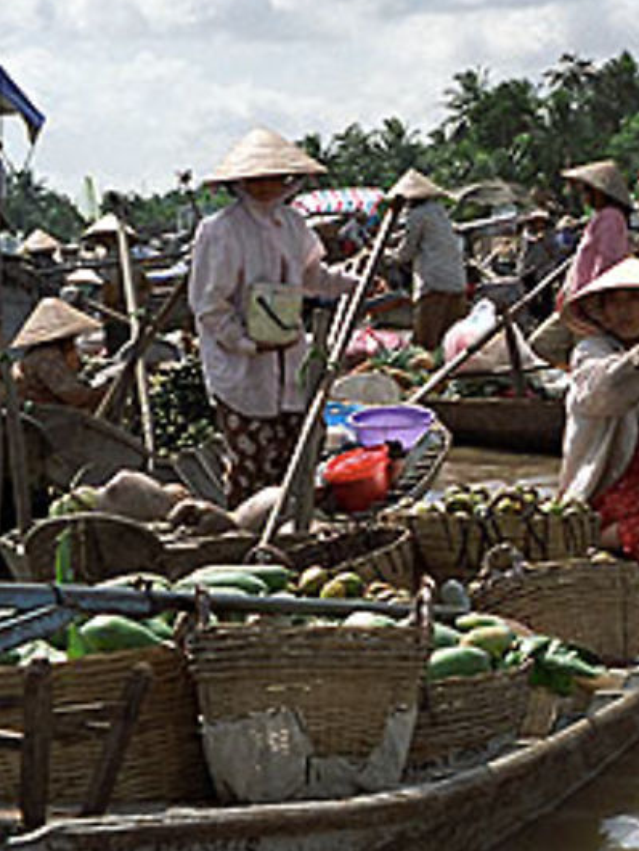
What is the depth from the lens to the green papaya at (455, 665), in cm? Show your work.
Edge pixels: (426, 666), (492, 659)
True size across the line of sight: about 13.4 cm
Size in the image = sqrt((492 - 426)^2 + (666 - 659)^2) = 66 px
Focal length: about 1850 px
Depth = focal length * true size / size in the image = 1850 * 13.4 / 66 = 375.6 cm
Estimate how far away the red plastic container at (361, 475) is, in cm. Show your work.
Edge pixels: (320, 477), (391, 477)
True size across the line of sight: about 25.8 cm
Size in the image = 391 - 320 = 71 px
Depth = focal length * true size / size in the image = 1850 * 25.8 / 71 = 672.3 cm
